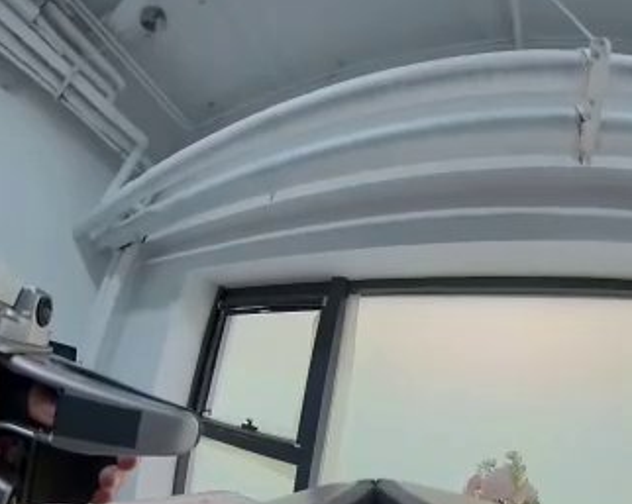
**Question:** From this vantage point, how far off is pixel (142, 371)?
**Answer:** 1.73 m

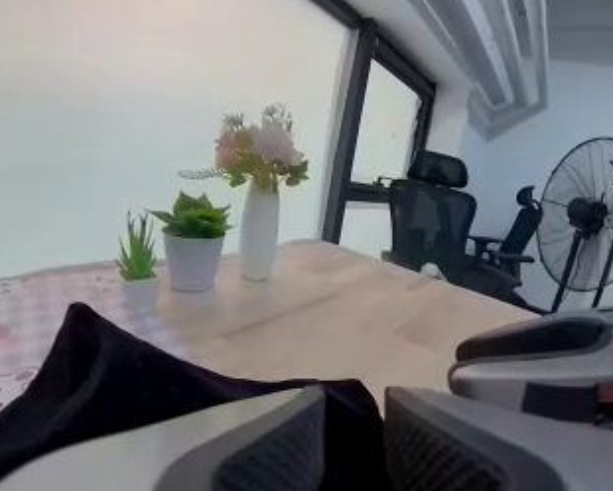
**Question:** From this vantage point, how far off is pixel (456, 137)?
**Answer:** 1.96 m

